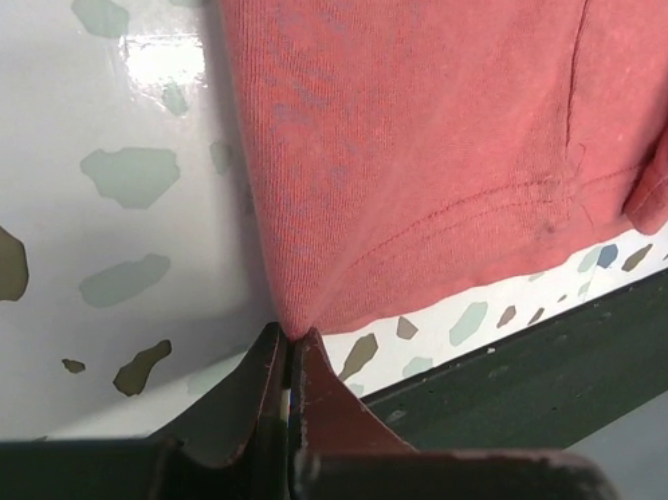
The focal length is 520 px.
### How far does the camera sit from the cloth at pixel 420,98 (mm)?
133

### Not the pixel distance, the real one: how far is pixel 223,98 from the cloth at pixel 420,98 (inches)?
2.0

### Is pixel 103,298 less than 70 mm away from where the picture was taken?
No.

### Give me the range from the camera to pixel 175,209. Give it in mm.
119

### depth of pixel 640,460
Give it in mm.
407

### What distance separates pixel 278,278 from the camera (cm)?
13.1

